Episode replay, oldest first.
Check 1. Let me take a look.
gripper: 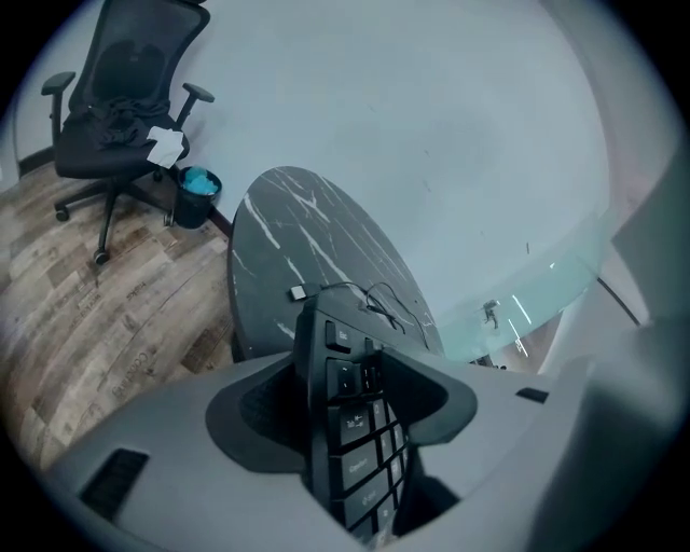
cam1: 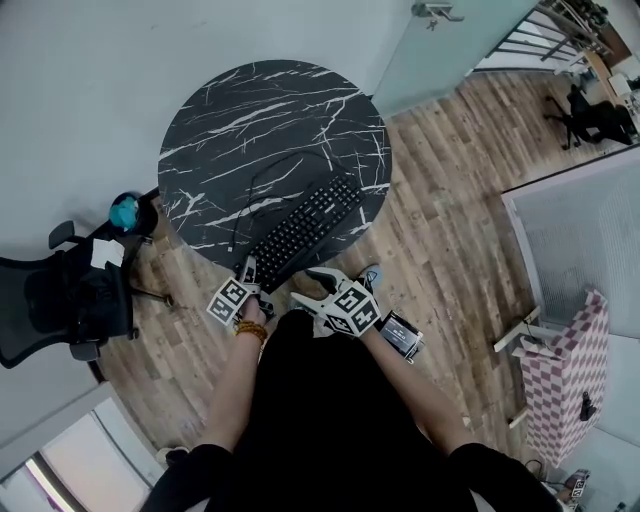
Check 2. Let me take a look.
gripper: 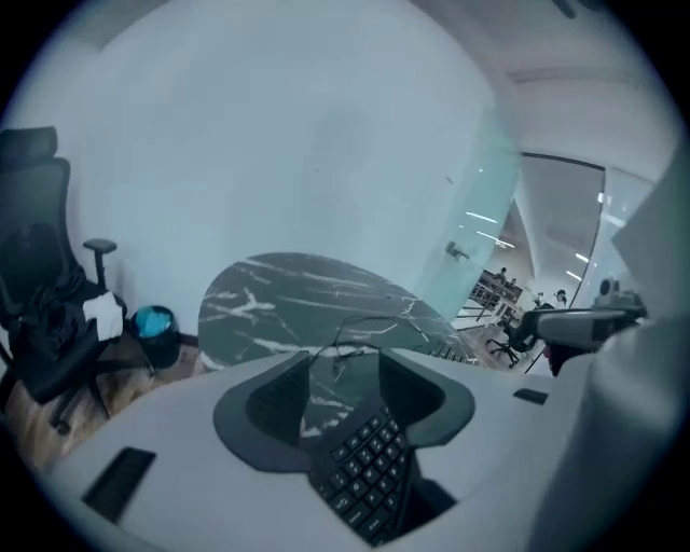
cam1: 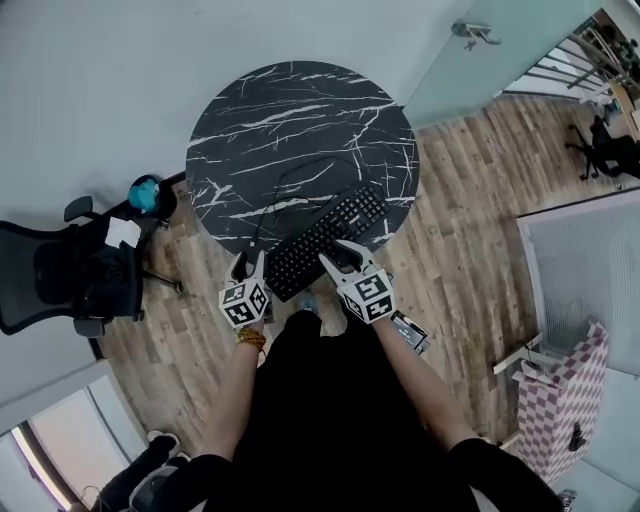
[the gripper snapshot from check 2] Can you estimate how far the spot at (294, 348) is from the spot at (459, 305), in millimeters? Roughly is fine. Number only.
1742
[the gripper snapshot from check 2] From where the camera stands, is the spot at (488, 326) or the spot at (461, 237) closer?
spot at (461, 237)
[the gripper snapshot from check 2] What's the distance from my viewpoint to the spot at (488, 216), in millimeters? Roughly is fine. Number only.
1130
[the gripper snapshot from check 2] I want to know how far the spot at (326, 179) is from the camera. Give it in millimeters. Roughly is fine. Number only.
655
